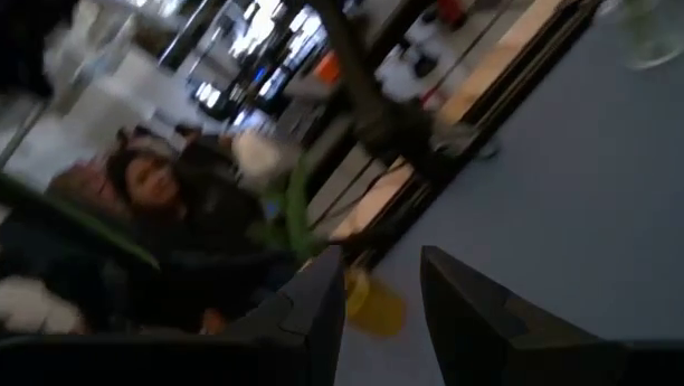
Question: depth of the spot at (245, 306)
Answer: Approx. 57.1 cm.

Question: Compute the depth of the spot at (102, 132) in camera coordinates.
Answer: Approx. 424.1 cm.

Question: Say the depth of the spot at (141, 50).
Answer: Approx. 412.3 cm.

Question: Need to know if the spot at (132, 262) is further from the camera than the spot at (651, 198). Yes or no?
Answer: Yes.

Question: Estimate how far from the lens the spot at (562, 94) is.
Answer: Approx. 48.6 cm.

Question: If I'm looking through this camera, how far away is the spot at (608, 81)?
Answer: Approx. 44.2 cm.

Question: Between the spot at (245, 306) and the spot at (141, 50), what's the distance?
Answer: Approx. 449.2 cm.

